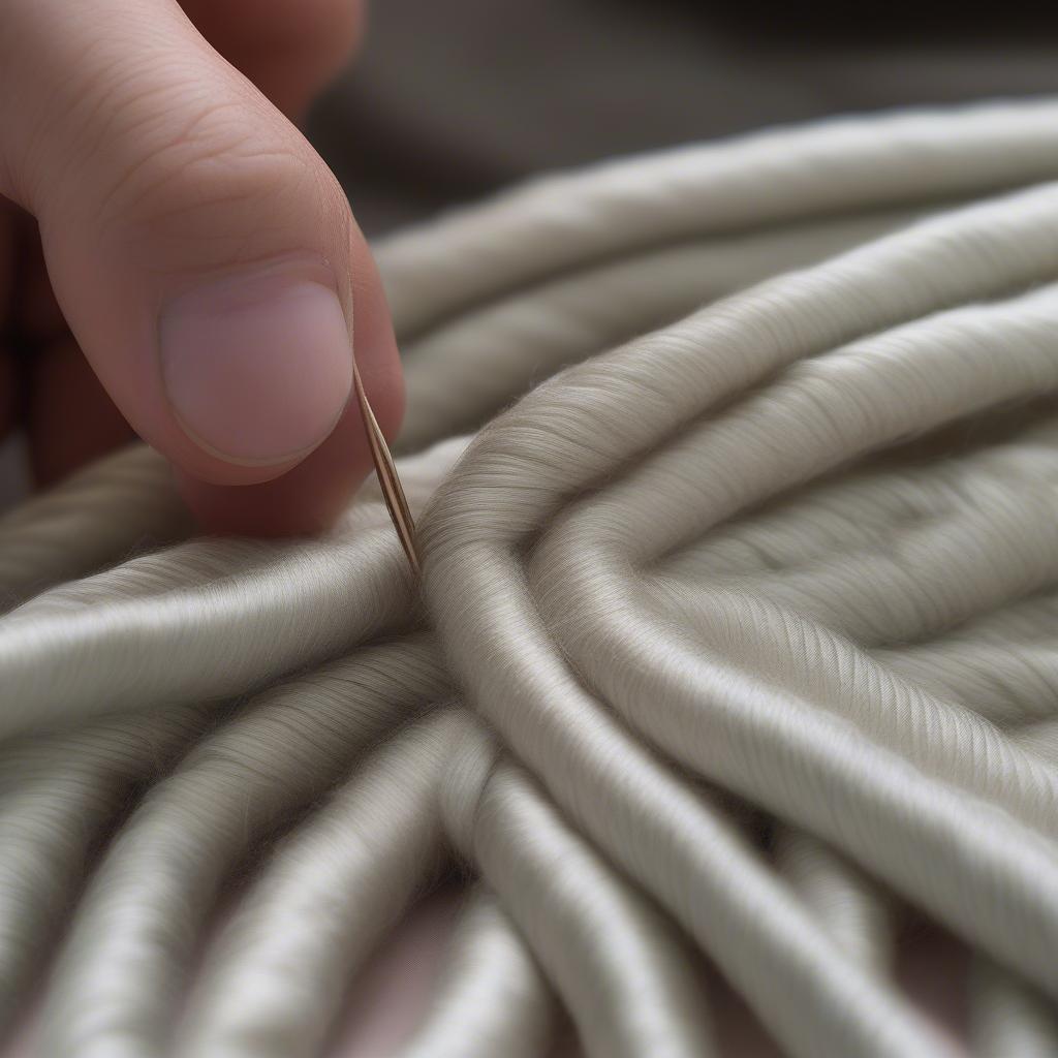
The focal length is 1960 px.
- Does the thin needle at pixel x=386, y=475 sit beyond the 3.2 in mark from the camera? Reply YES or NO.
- YES.
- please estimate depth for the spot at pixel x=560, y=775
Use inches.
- The camera is 5.0 in from the spot at pixel x=560, y=775.
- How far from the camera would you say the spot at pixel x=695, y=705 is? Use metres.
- Looks like 0.126 m.
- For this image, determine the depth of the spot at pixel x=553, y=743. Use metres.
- The depth is 0.127 m.
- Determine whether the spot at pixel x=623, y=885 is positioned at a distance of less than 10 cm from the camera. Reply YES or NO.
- NO.
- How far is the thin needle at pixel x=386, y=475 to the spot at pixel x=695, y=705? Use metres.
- Roughly 0.030 m in a straight line.
